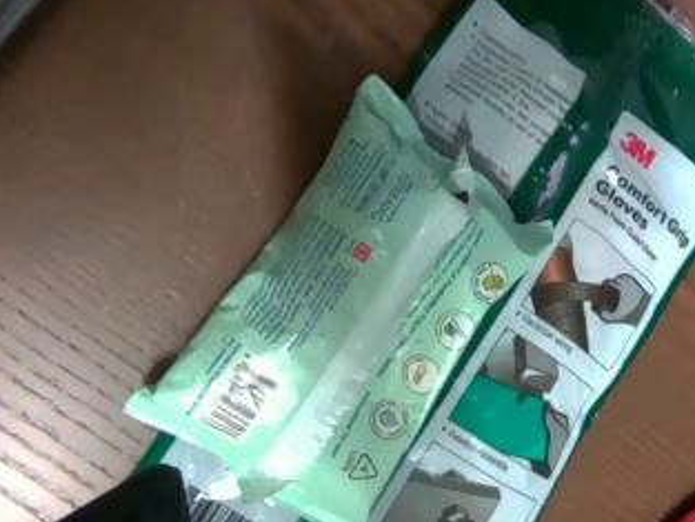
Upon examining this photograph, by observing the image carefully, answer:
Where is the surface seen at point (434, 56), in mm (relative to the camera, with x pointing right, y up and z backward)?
(31, 71, -249)

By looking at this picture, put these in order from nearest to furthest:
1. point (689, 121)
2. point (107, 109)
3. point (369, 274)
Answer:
point (369, 274) < point (107, 109) < point (689, 121)

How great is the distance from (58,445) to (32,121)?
4.03 inches

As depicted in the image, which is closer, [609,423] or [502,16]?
[502,16]

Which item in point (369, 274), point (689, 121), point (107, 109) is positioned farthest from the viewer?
point (689, 121)

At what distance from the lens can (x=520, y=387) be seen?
25.3 centimetres

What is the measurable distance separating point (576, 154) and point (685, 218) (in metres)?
0.055

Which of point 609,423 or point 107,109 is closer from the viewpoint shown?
point 107,109

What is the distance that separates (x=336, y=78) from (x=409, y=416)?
0.117m

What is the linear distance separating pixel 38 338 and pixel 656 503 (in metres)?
0.241

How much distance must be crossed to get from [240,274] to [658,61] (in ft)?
0.575

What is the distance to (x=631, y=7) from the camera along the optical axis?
26.0 centimetres

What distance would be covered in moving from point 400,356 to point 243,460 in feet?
0.191

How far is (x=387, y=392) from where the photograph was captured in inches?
9.15

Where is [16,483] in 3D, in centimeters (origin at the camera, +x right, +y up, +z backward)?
(-10.2, -7.0, -24.6)

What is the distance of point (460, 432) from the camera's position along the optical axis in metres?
0.252

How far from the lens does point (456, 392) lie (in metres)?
0.251

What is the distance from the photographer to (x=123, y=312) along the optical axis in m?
0.247

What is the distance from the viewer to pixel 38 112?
0.785 feet

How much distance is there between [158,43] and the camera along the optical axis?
0.798 feet

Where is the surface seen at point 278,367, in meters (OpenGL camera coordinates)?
(-0.020, -0.032, -0.223)

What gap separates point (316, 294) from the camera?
0.728 feet

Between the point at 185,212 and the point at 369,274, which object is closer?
the point at 369,274
